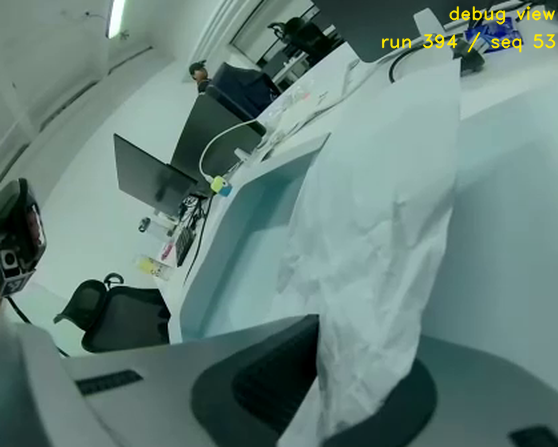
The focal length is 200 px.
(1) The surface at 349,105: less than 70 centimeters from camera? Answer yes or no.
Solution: yes
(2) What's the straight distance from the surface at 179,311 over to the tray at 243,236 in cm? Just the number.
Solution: 16.9
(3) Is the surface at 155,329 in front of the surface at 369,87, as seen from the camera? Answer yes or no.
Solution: no
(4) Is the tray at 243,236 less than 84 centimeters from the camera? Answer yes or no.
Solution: yes
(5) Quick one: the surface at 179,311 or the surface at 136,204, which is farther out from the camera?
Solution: surface at 136,204
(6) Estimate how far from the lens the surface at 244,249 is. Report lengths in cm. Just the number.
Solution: 35.4
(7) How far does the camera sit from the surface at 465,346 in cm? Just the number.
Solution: 7.7
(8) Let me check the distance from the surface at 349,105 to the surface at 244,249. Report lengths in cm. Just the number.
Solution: 32.2
